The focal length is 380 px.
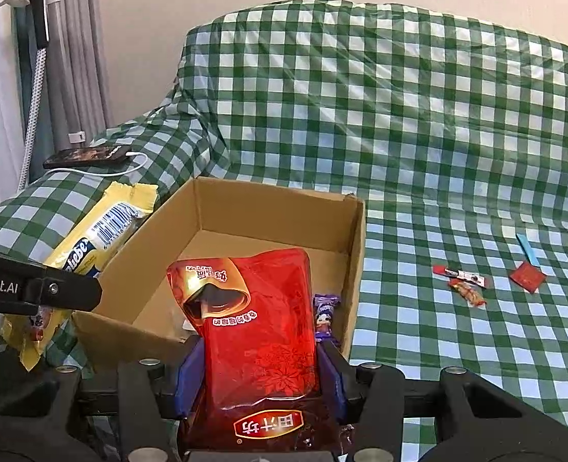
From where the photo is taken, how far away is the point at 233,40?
2.695 ft

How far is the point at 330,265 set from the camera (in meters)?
0.60

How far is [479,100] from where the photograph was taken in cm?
73.3

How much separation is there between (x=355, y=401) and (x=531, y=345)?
540 mm

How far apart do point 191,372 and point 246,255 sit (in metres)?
0.51

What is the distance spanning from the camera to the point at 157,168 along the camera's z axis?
27.09 inches

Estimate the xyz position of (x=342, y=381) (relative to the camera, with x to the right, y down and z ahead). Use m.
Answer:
(0.016, 0.041, 0.099)

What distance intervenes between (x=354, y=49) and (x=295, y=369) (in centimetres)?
79.1

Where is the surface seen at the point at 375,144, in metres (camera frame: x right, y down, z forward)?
(0.202, -0.192, 0.817)

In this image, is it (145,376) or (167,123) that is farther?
(167,123)

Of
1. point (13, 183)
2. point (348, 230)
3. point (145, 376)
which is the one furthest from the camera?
point (13, 183)

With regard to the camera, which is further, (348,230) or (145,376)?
(348,230)

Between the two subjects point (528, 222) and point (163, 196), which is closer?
point (163, 196)

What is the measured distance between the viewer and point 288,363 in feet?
0.45

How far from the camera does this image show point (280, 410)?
4.78 inches

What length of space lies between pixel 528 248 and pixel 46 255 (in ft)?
2.83

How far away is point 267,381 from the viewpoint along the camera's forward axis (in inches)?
5.14

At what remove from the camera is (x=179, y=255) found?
60.4 cm

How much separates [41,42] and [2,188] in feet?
1.92

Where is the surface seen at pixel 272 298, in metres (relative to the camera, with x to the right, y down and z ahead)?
(-0.005, 0.029, 0.161)

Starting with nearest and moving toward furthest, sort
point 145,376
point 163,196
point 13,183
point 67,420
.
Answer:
point 67,420 → point 145,376 → point 163,196 → point 13,183

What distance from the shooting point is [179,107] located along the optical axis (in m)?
0.85

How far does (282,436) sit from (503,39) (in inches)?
35.62
